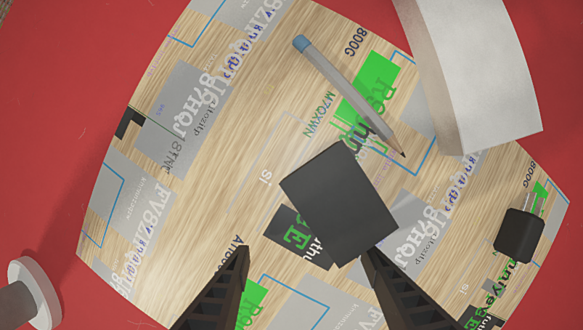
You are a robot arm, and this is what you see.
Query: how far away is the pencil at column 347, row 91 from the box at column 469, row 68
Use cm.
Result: 7.9 cm
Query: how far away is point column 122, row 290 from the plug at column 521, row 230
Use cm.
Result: 31.4 cm
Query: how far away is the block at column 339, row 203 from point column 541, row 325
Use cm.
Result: 29.4 cm
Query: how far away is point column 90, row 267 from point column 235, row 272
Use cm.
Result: 16.6 cm
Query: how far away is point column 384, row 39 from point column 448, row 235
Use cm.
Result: 14.5 cm
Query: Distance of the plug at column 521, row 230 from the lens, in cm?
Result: 13.8 cm
